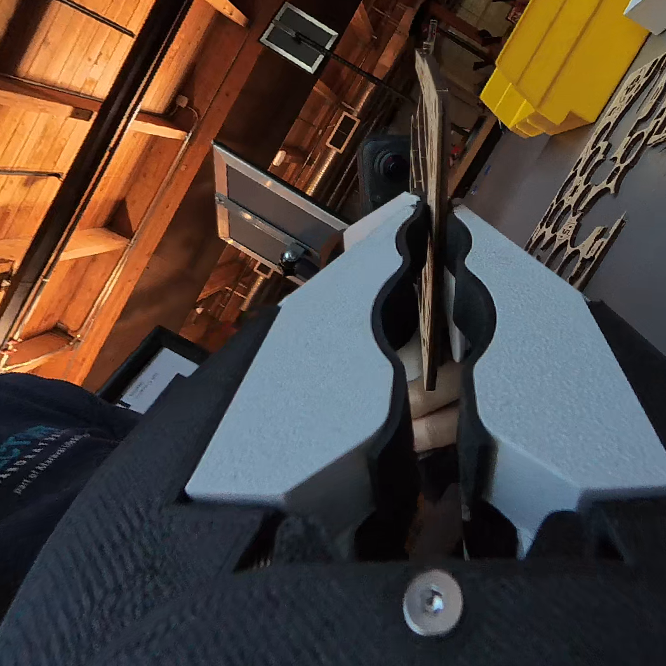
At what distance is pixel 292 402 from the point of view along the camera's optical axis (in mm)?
81

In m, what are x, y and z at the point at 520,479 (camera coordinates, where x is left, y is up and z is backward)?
(-0.026, -0.019, -0.068)

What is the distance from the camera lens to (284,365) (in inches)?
3.43

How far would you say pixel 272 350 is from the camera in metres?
0.090

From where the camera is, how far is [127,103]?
3859 millimetres

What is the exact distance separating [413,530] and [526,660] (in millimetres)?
269

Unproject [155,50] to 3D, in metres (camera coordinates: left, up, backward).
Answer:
(1.229, 2.055, -3.721)

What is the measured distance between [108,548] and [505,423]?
50mm

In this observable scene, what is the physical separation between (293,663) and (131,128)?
4.867 metres

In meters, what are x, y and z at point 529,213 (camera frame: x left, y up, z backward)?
(-0.197, 0.120, -0.471)

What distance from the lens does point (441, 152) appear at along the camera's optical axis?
120 millimetres

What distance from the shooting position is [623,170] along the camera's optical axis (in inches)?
10.18

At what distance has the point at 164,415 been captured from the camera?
8.4 cm

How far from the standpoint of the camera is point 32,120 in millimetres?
3877

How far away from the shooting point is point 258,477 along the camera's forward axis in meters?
0.073
